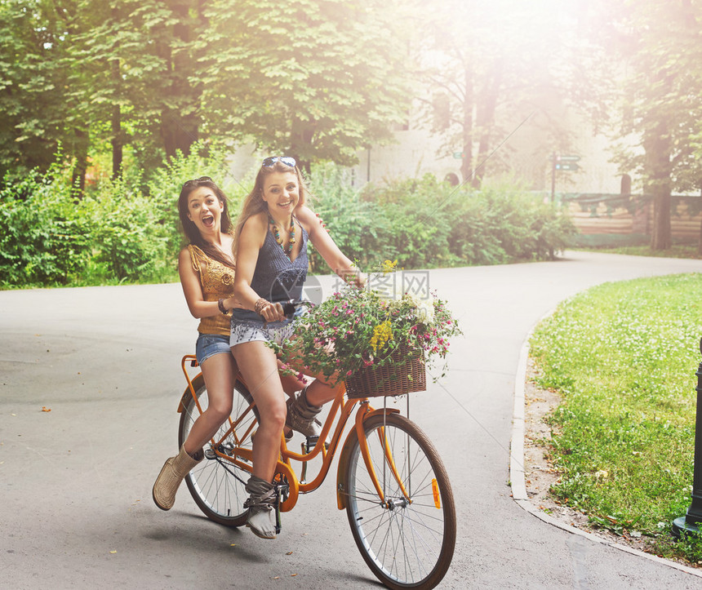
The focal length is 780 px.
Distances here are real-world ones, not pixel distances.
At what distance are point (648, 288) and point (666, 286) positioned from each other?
2.41 feet

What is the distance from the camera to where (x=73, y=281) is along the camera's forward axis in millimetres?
15367

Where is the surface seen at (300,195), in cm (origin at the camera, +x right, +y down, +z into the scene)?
(-25, -49, 385)

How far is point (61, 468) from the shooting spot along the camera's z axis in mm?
5262

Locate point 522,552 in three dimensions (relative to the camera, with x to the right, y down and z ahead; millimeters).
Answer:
(889, 1334, 4027)

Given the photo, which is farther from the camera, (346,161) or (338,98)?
(346,161)

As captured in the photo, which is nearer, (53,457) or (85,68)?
(53,457)

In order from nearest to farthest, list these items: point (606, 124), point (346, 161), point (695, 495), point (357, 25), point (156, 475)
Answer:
point (695, 495), point (156, 475), point (357, 25), point (346, 161), point (606, 124)

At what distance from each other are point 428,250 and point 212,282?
1788cm

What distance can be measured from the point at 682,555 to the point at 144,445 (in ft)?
12.2

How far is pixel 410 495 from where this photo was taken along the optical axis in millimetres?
3543

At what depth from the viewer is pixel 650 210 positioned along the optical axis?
34.7 meters

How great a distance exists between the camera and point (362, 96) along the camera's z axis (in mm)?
21859

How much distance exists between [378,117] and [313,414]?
63.2 ft

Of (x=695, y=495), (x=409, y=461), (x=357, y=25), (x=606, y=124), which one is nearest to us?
(x=409, y=461)

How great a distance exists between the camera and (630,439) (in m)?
5.74

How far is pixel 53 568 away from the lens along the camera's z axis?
3.74 m

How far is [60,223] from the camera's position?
14984 millimetres

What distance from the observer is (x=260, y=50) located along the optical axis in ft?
66.3

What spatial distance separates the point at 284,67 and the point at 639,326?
12607mm

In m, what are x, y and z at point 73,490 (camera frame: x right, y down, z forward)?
(-1.72, 1.21, 4.83)

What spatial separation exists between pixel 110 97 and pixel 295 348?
21114 millimetres

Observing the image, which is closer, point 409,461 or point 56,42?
point 409,461
